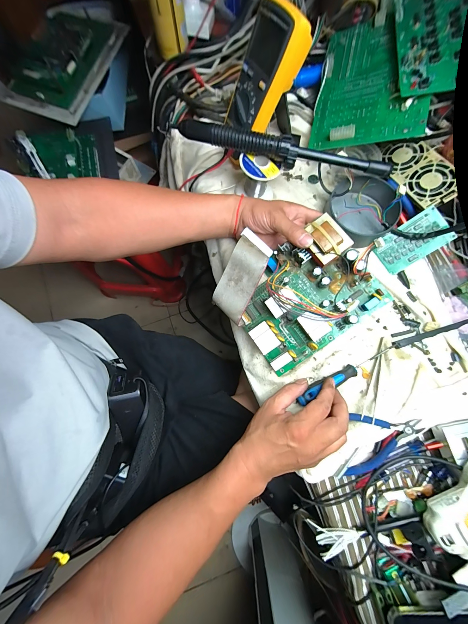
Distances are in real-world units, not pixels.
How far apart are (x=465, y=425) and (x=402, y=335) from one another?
0.131 meters

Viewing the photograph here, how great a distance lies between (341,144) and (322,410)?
0.406 m

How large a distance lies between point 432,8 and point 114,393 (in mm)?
717

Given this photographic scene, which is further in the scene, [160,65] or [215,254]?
[160,65]

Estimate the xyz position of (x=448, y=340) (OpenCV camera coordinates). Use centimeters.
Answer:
(32.4, 4.2, 35.0)

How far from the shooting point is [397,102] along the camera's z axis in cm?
33.5

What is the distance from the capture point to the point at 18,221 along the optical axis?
0.667 ft

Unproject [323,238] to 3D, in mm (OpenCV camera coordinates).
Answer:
(120, -99, 310)

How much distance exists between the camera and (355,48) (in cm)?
38.3

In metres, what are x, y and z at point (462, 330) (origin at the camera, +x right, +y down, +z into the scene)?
(0.350, 0.028, 0.355)

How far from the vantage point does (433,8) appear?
330 mm

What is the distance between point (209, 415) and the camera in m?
0.413

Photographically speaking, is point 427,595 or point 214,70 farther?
point 214,70

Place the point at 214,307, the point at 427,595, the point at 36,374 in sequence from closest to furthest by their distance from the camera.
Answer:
the point at 36,374, the point at 427,595, the point at 214,307

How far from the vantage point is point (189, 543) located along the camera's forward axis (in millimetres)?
259

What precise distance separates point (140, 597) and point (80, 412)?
0.199m

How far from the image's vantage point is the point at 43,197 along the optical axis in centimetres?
23.4

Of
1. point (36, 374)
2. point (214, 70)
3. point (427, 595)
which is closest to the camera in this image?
point (36, 374)

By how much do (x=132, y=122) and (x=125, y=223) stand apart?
0.648 metres

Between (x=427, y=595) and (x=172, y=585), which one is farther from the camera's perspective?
(x=427, y=595)

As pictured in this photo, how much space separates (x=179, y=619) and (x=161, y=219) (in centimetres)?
132.6

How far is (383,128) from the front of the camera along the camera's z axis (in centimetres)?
34.3

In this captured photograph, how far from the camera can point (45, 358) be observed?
0.247 metres
